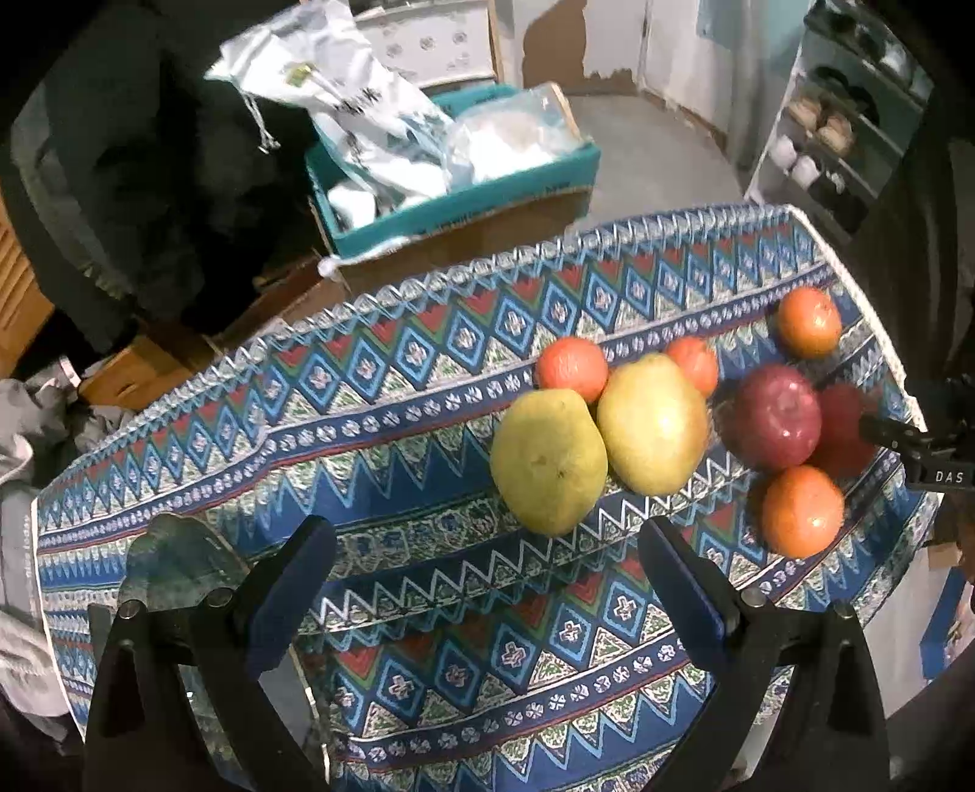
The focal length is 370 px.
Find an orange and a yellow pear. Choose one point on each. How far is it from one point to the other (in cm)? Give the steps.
Orange: at (800, 488), depth: about 16.7 cm
Yellow pear: at (549, 468), depth: about 17.2 cm
Gap in the image plane: about 16.7 cm
Depth gap = 17.2 - 16.7 = 0.5 cm
Total distance = sqrt(gap in the image plane^2 + depth gap^2) = sqrt(16.7^2 + 0.5^2) = 16.7 cm
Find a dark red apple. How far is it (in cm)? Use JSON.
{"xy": [777, 405], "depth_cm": 18.3}
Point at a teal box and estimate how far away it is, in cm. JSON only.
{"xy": [573, 172], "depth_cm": 38.3}
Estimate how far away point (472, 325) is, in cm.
25.8
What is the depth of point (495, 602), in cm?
19.6
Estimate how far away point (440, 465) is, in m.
0.229
